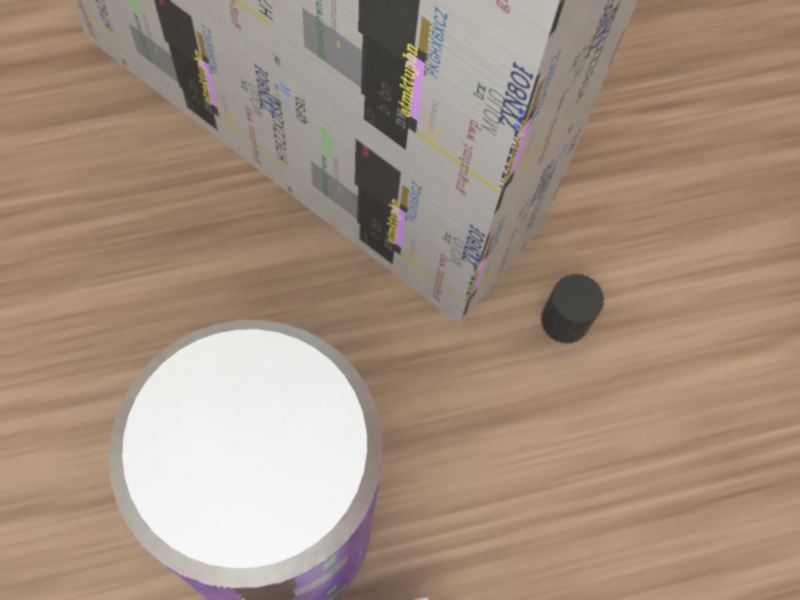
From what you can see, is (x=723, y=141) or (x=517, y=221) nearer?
(x=517, y=221)

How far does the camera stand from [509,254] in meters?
0.387

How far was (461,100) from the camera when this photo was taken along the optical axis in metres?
0.271

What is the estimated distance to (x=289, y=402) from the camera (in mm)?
258

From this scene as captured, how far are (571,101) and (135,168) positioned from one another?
0.192m

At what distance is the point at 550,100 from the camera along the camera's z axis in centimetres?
27.1

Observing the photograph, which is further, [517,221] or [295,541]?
[517,221]

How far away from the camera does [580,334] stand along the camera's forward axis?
39.0 centimetres

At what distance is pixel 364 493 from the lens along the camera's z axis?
25.3 cm

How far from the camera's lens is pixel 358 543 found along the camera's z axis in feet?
0.930

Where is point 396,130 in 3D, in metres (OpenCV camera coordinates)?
(-0.001, -0.049, 0.309)

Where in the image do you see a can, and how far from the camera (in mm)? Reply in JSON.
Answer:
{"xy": [250, 462], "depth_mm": 253}

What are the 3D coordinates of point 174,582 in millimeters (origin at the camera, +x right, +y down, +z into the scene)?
(-76, 96, 359)

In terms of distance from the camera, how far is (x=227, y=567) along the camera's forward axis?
244 mm

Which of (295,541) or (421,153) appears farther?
(421,153)

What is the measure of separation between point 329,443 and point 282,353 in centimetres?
2.6

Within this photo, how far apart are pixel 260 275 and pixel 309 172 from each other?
0.046 meters

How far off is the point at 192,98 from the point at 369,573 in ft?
0.616
